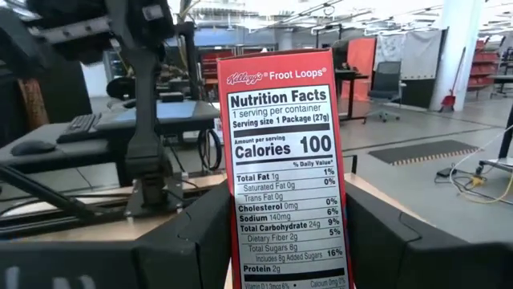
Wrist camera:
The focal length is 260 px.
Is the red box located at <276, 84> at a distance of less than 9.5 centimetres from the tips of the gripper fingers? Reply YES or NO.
YES
